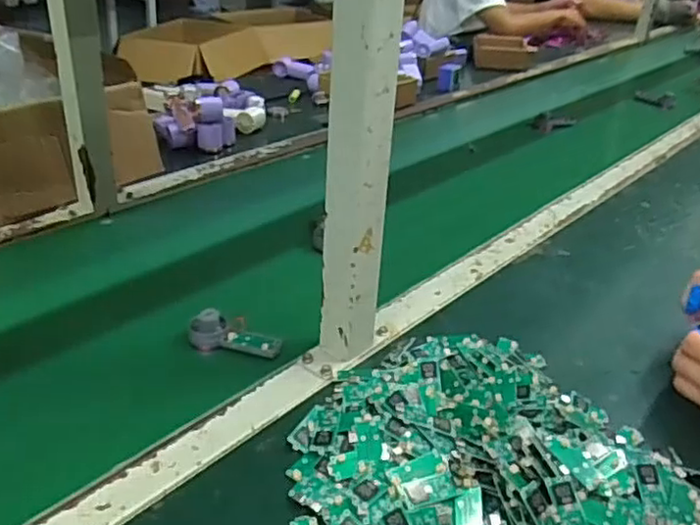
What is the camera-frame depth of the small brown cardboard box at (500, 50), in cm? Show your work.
Edge pixels: (472, 50), (537, 56)
Actual span across the view ≈ 17.7 cm
Span in the image = sqrt((537 - 472)^2 + (56 - 50)^2) = 65 px
Focal length ≈ 660 px
Distance = focal length * actual span / span in the image = 660 * 17.7 / 65 = 179.7 cm
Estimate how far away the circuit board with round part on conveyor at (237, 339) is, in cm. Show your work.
Edge pixels: (188, 330), (281, 340)
Actual span across the view ≈ 9.2 cm
Span in the image = sqrt((281 - 188)^2 + (340 - 330)^2) = 94 px
Distance = focal length * actual span / span in the image = 660 * 9.2 / 94 = 64.6 cm
